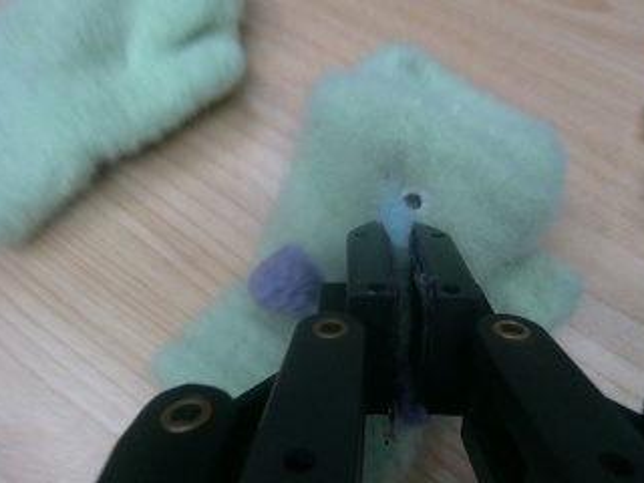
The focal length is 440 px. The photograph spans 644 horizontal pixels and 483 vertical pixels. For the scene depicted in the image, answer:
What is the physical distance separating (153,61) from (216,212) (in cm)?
4.7

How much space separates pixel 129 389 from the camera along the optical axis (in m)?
0.113

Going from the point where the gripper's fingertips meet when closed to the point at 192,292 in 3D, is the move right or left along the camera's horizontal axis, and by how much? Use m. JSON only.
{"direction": "left", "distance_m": 0.052}

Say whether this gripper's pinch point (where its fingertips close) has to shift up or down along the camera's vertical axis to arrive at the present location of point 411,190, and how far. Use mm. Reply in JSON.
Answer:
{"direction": "up", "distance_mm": 17}

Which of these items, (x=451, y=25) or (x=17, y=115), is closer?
(x=17, y=115)

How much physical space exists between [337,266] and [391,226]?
0.014m

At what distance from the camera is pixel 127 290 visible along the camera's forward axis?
123mm

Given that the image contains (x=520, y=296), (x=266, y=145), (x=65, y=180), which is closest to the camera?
(x=520, y=296)

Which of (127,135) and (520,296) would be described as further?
(127,135)

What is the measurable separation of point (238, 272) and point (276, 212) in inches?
0.81

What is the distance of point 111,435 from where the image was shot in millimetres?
109

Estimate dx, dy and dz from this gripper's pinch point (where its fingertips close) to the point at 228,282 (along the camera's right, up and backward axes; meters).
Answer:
(-0.042, -0.005, -0.011)

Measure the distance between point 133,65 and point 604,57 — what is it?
0.160 meters

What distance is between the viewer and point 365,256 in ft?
0.266

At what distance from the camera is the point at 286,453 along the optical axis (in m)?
0.048

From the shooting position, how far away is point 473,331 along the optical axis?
2.65 inches

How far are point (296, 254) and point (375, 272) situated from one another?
0.021 meters

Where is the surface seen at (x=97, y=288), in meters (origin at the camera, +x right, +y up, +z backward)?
(-0.061, -0.013, -0.123)

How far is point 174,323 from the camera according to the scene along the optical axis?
11.9cm

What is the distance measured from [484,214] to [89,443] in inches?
4.19

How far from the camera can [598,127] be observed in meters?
0.141

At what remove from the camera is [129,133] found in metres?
0.126

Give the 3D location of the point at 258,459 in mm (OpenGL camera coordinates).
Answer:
(-7, -24, -48)

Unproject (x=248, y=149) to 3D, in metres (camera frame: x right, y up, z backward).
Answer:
(-0.023, 0.029, -0.140)

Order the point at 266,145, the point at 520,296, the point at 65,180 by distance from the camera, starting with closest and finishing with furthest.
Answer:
the point at 520,296 < the point at 65,180 < the point at 266,145

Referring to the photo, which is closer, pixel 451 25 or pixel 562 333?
pixel 562 333

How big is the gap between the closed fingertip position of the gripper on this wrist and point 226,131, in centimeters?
7.0
